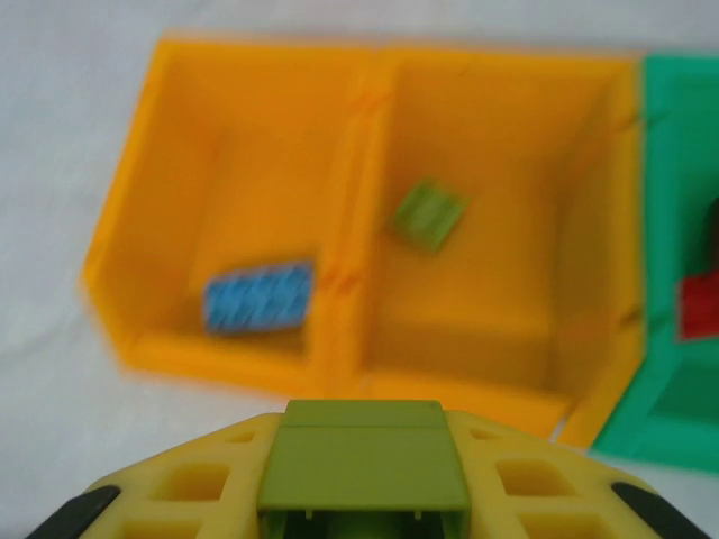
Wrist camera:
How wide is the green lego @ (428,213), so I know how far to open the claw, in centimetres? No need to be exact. I'd put it at 3 cm.
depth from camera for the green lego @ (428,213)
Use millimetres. Somewhere near 248 mm.
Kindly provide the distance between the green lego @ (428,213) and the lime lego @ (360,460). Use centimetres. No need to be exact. It's about 20 cm.
